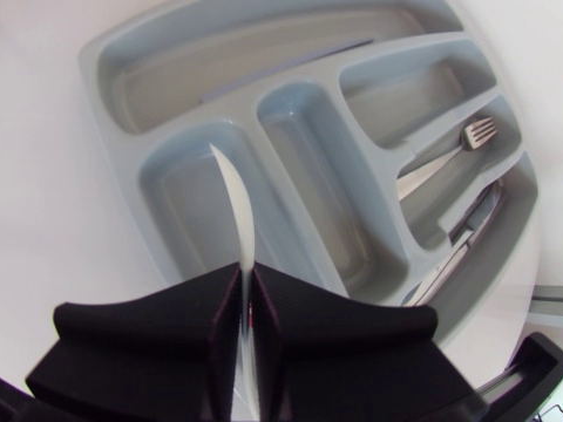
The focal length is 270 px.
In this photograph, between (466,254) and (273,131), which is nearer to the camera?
(273,131)

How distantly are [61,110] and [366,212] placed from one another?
0.212 m

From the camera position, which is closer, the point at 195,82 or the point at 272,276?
the point at 272,276

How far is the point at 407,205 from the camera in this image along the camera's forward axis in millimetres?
192

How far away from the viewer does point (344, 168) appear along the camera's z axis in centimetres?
14.9

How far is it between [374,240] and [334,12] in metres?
0.208

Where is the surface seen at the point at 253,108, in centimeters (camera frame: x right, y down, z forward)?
(-1.3, -5.0, 12.3)

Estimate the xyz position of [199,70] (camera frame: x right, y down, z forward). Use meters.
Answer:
(-0.053, -0.095, 0.157)

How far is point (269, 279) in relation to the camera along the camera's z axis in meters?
0.082

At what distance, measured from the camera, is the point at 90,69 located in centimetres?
10.7

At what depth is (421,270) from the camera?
13.8 centimetres

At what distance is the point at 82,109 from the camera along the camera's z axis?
0.133 m

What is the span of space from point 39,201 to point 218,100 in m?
0.135

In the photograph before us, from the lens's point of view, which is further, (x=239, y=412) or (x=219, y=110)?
(x=239, y=412)

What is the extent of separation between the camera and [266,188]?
128mm

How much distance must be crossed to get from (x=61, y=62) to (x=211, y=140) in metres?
0.150

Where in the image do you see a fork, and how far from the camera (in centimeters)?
(448,154), 20.9 centimeters

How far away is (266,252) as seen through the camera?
151 mm
